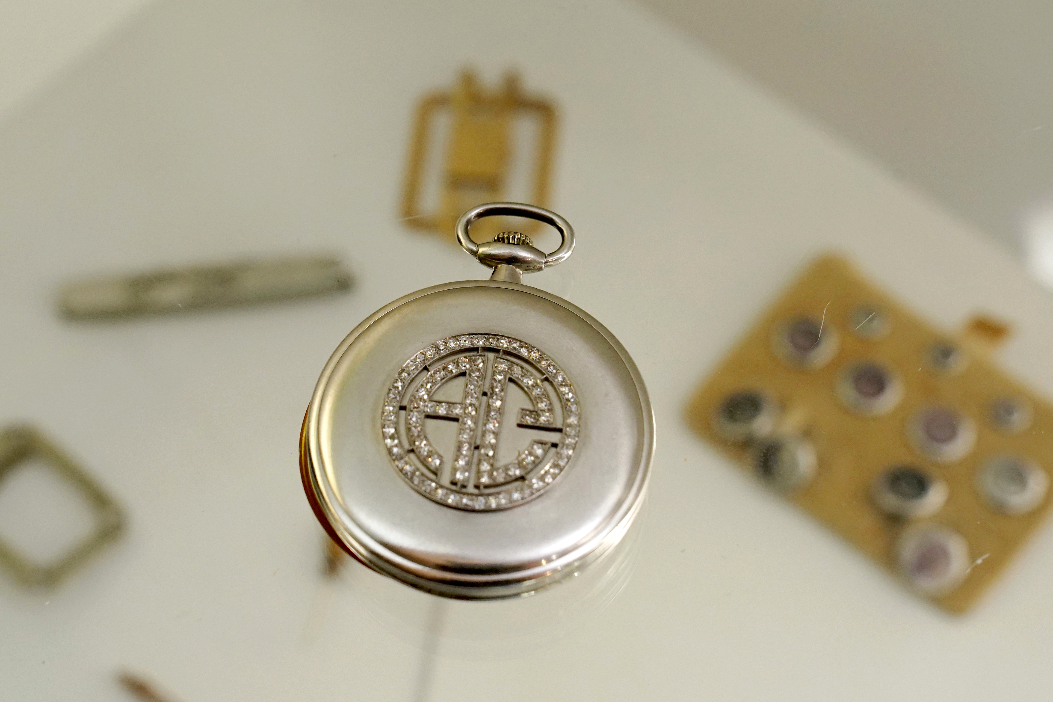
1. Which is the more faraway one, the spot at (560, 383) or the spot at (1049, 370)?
spot at (1049, 370)
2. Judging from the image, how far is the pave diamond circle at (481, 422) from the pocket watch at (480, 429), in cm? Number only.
0.1
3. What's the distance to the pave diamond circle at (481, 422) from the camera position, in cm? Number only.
16.4
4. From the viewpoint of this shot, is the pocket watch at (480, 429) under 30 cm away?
yes
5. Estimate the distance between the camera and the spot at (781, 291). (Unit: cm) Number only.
20.6
